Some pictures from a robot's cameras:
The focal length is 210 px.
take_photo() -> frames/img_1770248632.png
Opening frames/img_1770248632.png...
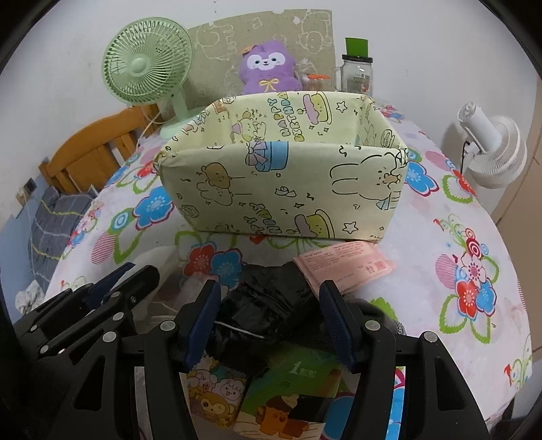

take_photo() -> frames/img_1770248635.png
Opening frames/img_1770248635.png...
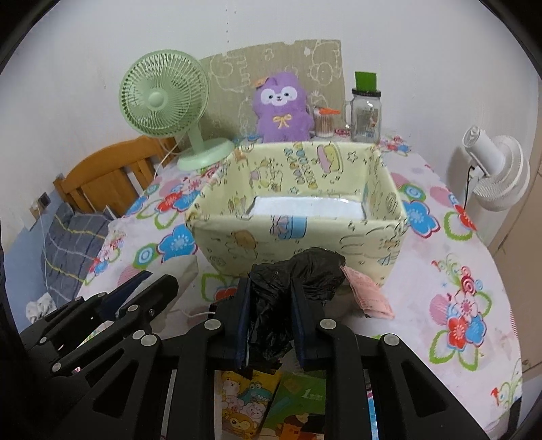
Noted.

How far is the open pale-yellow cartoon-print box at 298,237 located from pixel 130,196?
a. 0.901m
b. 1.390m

a

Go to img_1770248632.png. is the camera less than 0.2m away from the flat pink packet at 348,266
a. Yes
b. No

a

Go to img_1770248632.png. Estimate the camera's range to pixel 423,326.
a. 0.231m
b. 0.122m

b

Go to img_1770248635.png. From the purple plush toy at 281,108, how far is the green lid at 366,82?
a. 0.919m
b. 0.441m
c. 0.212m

c

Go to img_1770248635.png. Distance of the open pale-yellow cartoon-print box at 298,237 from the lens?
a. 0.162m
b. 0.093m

a

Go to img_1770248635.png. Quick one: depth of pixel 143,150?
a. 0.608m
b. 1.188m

a

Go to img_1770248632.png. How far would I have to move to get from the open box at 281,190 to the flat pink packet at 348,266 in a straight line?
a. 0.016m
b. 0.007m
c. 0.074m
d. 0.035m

c

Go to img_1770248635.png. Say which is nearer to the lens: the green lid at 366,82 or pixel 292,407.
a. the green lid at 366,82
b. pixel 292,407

b

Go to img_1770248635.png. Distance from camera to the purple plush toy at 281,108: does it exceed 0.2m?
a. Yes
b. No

a

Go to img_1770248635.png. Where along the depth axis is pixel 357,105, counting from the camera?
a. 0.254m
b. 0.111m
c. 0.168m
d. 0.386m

d

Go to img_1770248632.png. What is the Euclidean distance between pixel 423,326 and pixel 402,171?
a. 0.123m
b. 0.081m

a

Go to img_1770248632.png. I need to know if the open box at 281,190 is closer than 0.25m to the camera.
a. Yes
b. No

a

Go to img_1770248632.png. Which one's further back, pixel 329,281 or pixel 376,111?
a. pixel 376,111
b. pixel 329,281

a

